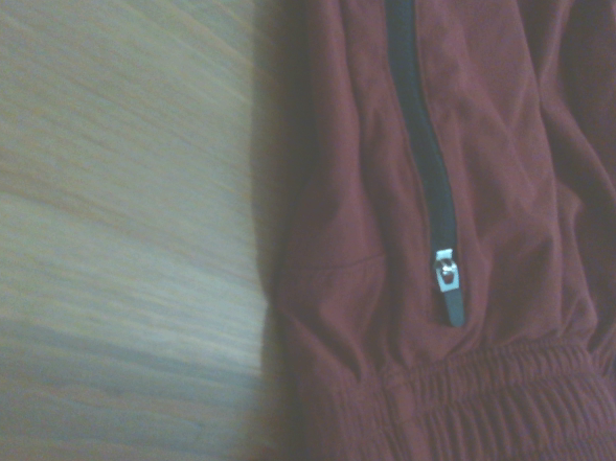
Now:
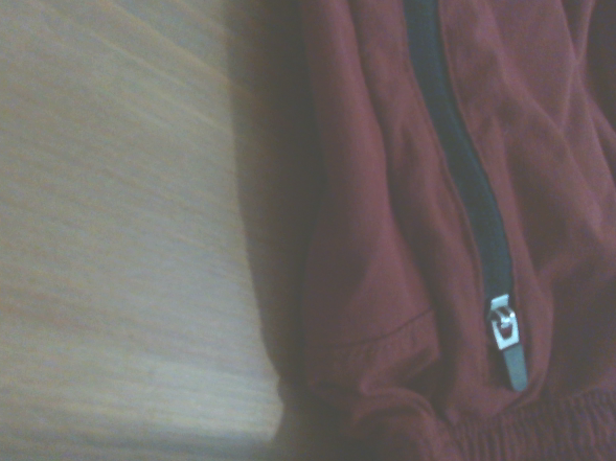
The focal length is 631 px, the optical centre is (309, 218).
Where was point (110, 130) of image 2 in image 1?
[177, 102]
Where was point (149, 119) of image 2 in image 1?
[203, 96]
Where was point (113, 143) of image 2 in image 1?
[178, 112]
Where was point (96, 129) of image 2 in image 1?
[168, 100]
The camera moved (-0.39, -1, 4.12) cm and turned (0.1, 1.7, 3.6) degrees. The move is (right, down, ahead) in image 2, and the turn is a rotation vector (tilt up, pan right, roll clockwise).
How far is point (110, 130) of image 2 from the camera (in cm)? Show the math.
Match in image 1: (177, 102)
Lens distortion: small
Corrected for the turn = (177, 102) rotated by (-0.1, -1.7, -3.6) degrees = (150, 112)
Disparity in x = 150 - 110 = 40 px
Pixels from centre = 150 - 309 = -159 px
Depth = (focal length * move right - pixels from centre * move ahead) / disparity = (631 * (-0.39) - (-159) * 4.12) / 40 = (-246.09 - (-655.08)) / 40 = 408.99 / 40 = 10.2 cm
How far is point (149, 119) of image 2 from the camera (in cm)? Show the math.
Match in image 1: (203, 96)
Lens distortion: small
Corrected for the turn = (203, 96) rotated by (-0.1, -1.7, -3.6) degrees = (176, 104)
Disparity in x = 176 - 149 = 27 px
Pixels from centre = 176 - 309 = -133 px
Depth = (focal length * move right - pixels from centre * move ahead) / disparity = (631 * (-0.39) - (-133) * 4.12) / 27 = (-246.09 - (-547.96)) / 27 = 301.87 / 27 = 11.2 cm
